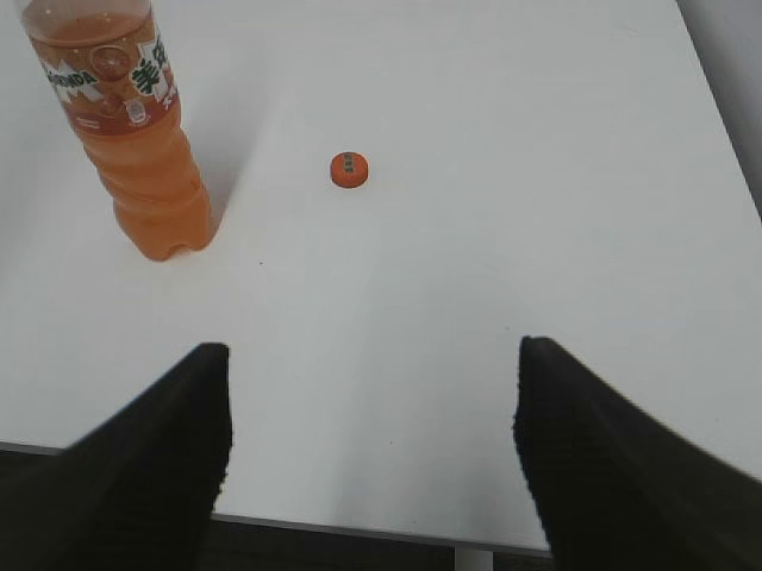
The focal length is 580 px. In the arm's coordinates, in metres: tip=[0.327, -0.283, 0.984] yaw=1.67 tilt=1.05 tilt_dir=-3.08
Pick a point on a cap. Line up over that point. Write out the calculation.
Cap: pixel (349, 169)
Where the gripper would land: (343, 568)
Error right in the picture: about -0.001 m
Error up in the picture: about 0.274 m
Picture right, in the arm's axes = (cos(yaw), sin(yaw)) = (cos(1.67), sin(1.67)) = (-0.099, 0.995)
Picture up, in the arm's axes = (-sin(yaw), cos(yaw)) = (-0.995, -0.099)
Move = error right * picture right + error up * picture up = -0.001 * (-0.099, 0.995) + 0.274 * (-0.995, -0.099) = (-0.273, -0.028) m
New position = tip + move = (0.327, -0.283) + (-0.273, -0.028) = (0.054, -0.311) m
Distance to move = sqrt((-0.273)^2 + (-0.028)^2) = 0.274 m
Already lined up (within 0.02 m)? 0.274 >= 0.02, so no
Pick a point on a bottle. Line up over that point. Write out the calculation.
Bottle: pixel (125, 131)
Where the gripper would land: (343, 568)
Error right in the picture: about -0.127 m
Error up in the picture: about 0.202 m
Picture right, in the arm's axes = (cos(yaw), sin(yaw)) = (cos(1.67), sin(1.67)) = (-0.099, 0.995)
Picture up, in the arm's axes = (-sin(yaw), cos(yaw)) = (-0.995, -0.099)
Move = error right * picture right + error up * picture up = -0.127 * (-0.099, 0.995) + 0.202 * (-0.995, -0.099) = (-0.188, -0.146) m
New position = tip + move = (0.327, -0.283) + (-0.188, -0.146) = (0.139, -0.429) m
Distance to move = sqrt((-0.188)^2 + (-0.146)^2) = 0.238 m
Already lined up (within 0.02 m)? 0.238 >= 0.02, so no
